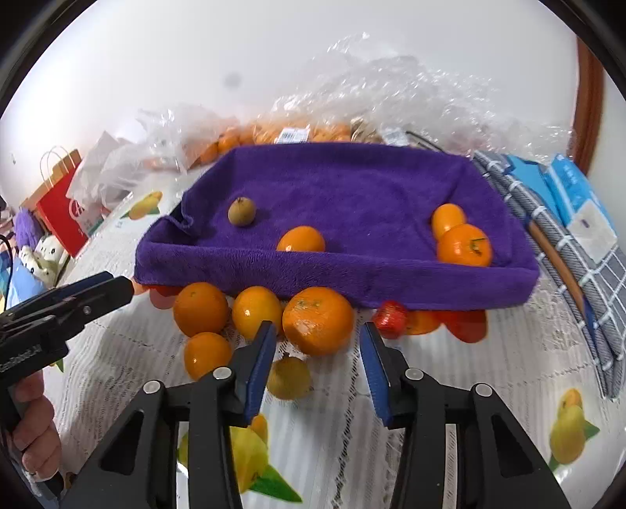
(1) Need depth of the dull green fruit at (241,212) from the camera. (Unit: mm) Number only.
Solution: 209
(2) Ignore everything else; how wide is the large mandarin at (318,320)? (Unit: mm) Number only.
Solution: 42
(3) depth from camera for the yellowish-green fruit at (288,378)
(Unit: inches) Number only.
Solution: 4.5
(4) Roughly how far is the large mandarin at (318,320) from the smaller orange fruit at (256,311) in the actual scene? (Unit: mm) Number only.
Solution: 37
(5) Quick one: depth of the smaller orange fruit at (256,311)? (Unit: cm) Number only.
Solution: 13.5
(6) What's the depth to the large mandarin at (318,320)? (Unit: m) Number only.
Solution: 0.125
